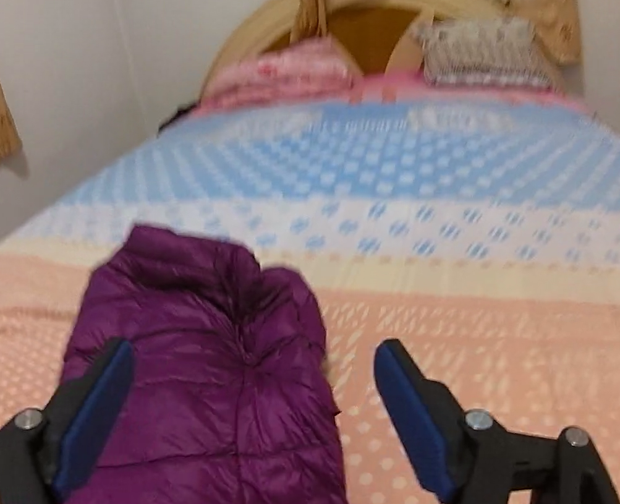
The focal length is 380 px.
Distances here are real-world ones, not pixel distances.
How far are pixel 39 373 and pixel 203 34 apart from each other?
199.8 cm

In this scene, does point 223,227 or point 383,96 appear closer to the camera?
point 223,227

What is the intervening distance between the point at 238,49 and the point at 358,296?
1796 millimetres

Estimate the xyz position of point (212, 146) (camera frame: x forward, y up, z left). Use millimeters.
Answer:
(1007, 295, 267)

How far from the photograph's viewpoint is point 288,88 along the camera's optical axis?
1.38m

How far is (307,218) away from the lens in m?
0.58

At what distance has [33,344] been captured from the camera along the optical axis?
386mm

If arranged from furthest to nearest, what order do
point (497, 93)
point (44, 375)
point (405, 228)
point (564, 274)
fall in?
point (497, 93) > point (405, 228) > point (564, 274) > point (44, 375)

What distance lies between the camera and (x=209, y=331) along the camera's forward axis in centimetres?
27.2

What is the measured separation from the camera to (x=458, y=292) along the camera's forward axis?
0.40 m

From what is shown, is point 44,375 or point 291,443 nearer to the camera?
point 291,443

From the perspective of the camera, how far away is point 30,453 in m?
0.05

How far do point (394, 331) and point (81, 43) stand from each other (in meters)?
2.21

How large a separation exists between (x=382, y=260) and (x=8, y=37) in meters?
1.93

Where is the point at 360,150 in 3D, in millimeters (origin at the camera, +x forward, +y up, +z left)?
(815, 221, -115)

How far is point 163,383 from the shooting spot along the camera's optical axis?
0.730 ft

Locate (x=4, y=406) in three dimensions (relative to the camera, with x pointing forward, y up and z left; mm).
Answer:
(296, -180, 332)

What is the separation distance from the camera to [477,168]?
2.229ft

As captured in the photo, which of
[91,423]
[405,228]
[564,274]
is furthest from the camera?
[405,228]

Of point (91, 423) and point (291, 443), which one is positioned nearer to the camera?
point (91, 423)

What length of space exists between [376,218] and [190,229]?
0.30 metres

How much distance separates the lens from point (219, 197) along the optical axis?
0.69 metres

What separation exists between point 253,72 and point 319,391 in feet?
4.69
